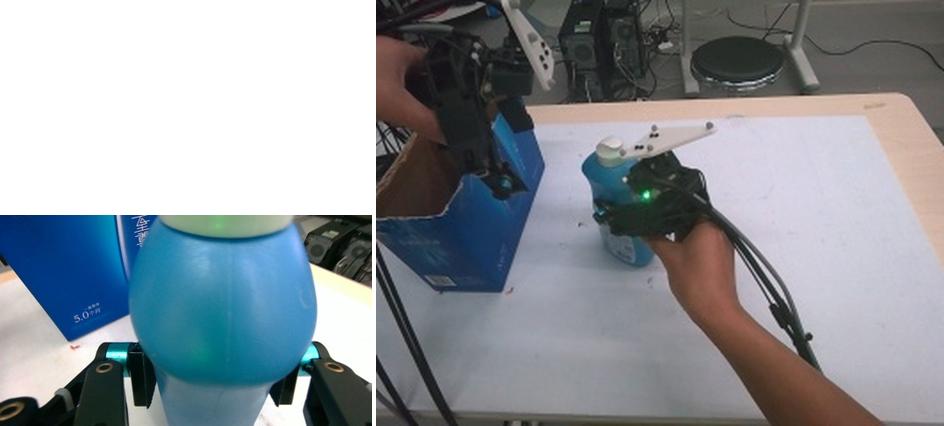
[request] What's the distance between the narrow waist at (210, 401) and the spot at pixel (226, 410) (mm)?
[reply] approx. 10 mm
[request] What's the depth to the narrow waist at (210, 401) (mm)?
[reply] approx. 69 mm
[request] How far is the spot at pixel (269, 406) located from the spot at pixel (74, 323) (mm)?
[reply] approx. 231 mm
